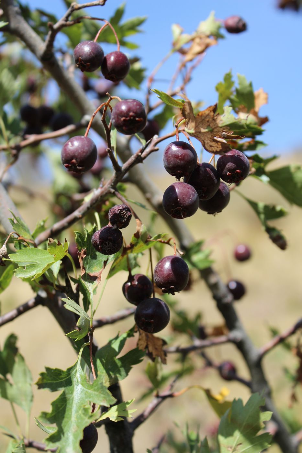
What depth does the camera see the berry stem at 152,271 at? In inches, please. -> roughly 9.0 in
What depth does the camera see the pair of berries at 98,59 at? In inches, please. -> roughly 9.2 in
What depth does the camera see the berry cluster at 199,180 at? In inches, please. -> roughly 8.0 in
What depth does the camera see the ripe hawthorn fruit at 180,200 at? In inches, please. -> roughly 7.8 in
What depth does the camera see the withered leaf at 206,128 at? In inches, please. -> roughly 8.0 in
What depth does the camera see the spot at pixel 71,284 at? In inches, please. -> roughly 8.8 in
